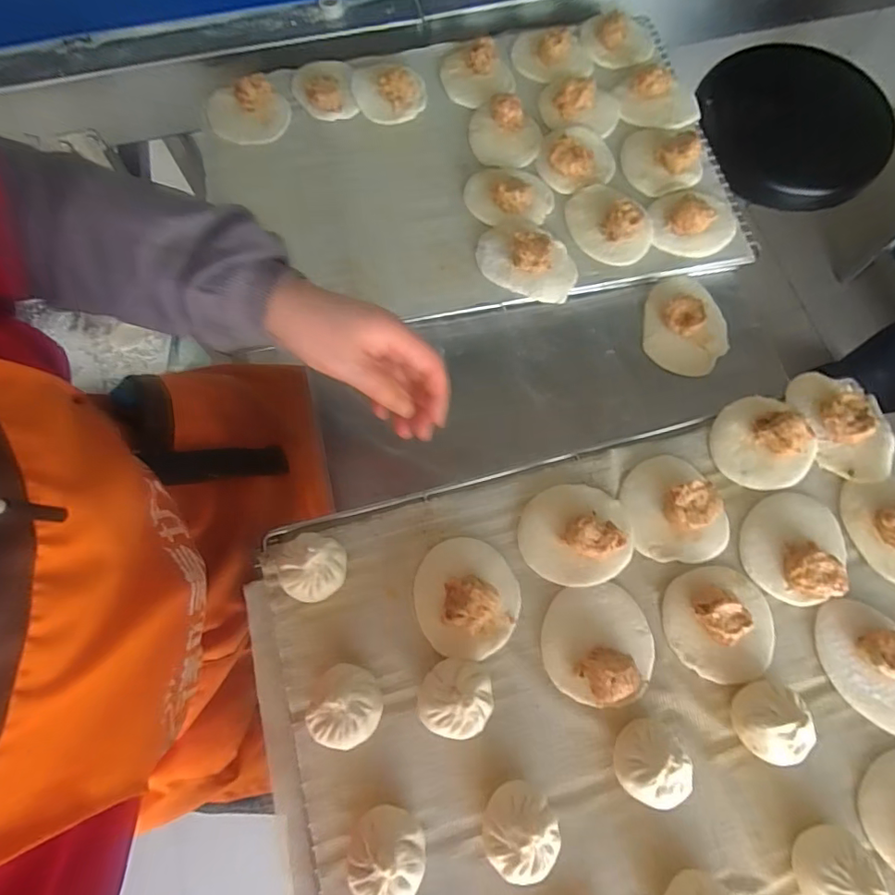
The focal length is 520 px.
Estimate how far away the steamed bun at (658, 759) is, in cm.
38.3
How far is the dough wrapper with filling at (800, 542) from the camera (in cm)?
44.3
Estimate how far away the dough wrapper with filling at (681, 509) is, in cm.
45.3
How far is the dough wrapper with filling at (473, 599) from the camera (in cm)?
42.6
